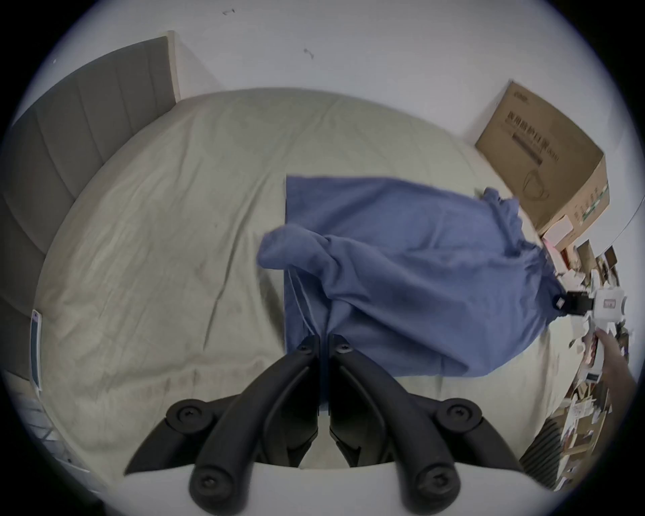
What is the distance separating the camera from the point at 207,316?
0.496 ft

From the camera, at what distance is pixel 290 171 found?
0.862 feet

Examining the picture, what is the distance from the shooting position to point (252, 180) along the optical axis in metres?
0.242

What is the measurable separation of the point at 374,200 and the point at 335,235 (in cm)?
9.0

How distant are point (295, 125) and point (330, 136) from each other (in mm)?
89

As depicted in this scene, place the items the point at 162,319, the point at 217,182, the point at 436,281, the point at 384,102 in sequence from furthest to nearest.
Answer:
the point at 384,102 > the point at 217,182 > the point at 436,281 > the point at 162,319

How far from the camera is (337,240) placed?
0.648 ft

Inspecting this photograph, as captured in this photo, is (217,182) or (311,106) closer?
(217,182)

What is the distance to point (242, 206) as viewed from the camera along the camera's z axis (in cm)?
21.7

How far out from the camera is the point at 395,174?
30.7 centimetres

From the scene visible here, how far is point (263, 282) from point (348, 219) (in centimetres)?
12.8

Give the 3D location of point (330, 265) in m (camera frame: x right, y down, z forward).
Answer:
(0.008, 0.006, 0.180)

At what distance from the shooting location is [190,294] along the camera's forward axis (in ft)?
0.515

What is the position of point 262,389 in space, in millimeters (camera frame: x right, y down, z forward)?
(-22, 48, 58)

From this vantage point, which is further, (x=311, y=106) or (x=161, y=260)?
(x=311, y=106)

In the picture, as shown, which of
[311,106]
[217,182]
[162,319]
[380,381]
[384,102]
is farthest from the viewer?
[384,102]

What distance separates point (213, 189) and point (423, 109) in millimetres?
941

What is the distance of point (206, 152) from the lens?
0.269 metres

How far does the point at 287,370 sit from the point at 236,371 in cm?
9.9

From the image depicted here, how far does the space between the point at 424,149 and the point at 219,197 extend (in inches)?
19.57

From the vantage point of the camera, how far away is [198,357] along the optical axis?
0.132 meters

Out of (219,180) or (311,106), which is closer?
(219,180)

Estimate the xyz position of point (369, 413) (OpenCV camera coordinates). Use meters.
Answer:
(0.016, 0.055, 0.052)
